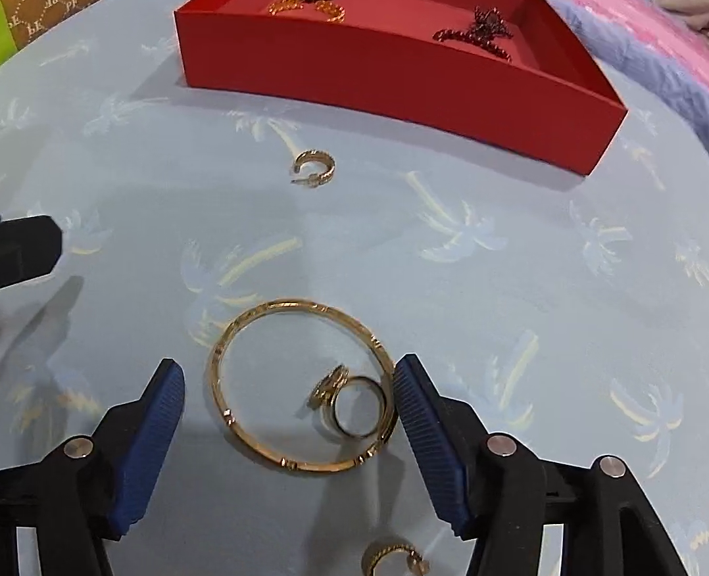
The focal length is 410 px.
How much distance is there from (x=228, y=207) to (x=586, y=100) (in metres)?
0.18

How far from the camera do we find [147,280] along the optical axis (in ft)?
0.45

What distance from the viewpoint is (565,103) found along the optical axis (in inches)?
6.64

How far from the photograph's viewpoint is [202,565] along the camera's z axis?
9.2 cm

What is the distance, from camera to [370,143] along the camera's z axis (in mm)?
188

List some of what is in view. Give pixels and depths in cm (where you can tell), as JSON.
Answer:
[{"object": "red clover", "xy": [350, 402], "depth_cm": 12.6}, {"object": "gold bangle", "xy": [302, 386]}, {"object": "red tray", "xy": [392, 87], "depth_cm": 18.4}, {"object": "gold hoop earring", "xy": [392, 570]}]

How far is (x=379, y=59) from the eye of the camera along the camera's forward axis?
0.17m

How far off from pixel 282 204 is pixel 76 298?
91 mm

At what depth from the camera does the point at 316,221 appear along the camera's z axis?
160 mm

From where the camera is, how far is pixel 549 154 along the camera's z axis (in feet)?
0.65

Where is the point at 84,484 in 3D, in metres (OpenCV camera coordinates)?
(-0.049, 0.039, 0.058)

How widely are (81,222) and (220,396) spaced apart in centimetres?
10.0

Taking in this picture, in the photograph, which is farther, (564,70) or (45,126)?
(564,70)

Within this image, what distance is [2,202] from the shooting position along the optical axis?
142 mm

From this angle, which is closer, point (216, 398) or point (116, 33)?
point (216, 398)

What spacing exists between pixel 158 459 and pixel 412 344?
88 mm

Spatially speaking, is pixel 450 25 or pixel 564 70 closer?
pixel 564 70

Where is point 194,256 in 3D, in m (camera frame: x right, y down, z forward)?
(-0.060, -0.012, 0.144)
